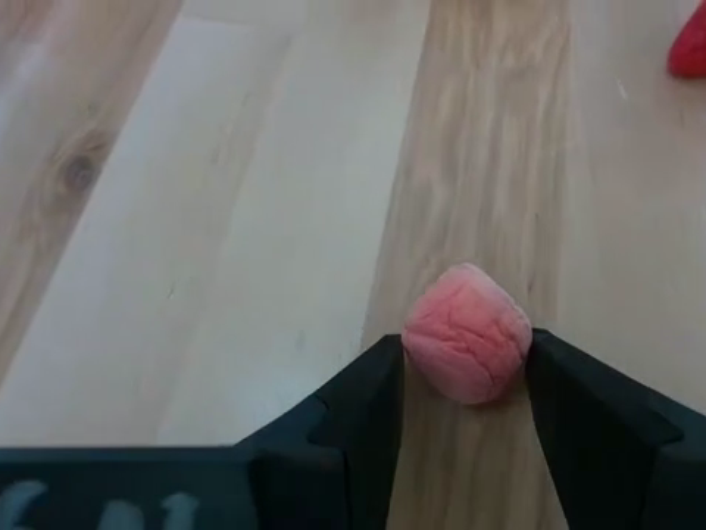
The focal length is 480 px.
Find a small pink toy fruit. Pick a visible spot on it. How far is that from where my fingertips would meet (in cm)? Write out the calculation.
Where the fingertips would meet: pixel (462, 353), depth ≈ 11.0 cm
Small pink toy fruit: pixel (466, 331), depth ≈ 10.1 cm
Forward = object depth − fingertip depth = 10.1 − 11.0 = -0.9 cm
Right of the fingertips ≈ 0.0 cm
Down from the fingertips ≈ -0.6 cm
Straight-line distance = √(forward² + right² + down²) = √((-0.9)² + 0.0² + (-0.6)²) = 1.1 cm
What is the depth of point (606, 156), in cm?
13.4
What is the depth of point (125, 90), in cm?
15.3
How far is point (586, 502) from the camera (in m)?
0.076
